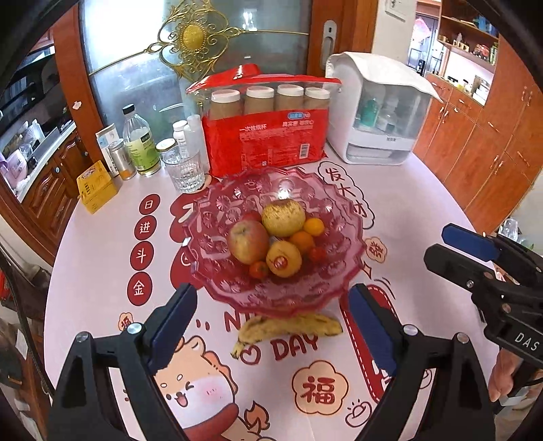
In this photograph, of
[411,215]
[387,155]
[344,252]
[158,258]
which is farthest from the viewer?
[387,155]

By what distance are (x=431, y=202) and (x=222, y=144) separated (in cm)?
56.0

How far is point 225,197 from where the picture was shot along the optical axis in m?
0.368

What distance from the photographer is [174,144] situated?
0.458 metres

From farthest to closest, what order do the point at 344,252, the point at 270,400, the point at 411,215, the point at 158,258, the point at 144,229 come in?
the point at 411,215 > the point at 144,229 > the point at 158,258 > the point at 344,252 > the point at 270,400

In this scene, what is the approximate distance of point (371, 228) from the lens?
393mm

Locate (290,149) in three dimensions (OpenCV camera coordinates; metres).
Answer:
(0.047, -0.183, 0.451)

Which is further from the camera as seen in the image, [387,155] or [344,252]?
[387,155]

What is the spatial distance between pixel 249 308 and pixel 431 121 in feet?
7.364

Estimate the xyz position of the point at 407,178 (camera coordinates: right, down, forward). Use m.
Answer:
(0.405, -0.152, 0.506)

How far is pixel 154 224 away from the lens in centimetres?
38.8

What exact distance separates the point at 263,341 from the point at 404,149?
576mm

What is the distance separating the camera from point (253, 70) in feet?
1.062

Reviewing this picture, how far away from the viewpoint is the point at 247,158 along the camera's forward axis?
429 mm

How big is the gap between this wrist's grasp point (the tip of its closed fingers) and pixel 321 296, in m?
0.142

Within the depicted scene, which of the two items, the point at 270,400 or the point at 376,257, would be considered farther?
the point at 376,257

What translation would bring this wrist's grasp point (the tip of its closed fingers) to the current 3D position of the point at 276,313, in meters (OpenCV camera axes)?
(0.008, 0.062, 0.099)

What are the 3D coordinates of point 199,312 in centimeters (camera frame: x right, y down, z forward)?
(-10.8, 12.8, 29.0)

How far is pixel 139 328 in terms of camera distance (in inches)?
2.66

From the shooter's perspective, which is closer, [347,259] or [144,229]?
[347,259]

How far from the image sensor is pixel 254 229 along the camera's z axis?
31.1cm

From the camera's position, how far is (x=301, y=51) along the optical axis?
1.340 feet

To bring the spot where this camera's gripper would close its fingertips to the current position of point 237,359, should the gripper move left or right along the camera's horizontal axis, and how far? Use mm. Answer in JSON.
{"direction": "left", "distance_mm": 46}

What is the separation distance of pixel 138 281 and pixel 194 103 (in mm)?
456

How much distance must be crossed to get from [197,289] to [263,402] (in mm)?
203

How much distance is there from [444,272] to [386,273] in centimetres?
26.6

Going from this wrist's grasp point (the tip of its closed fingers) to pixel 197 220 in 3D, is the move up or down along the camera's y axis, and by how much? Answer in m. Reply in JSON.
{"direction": "up", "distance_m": 0.050}
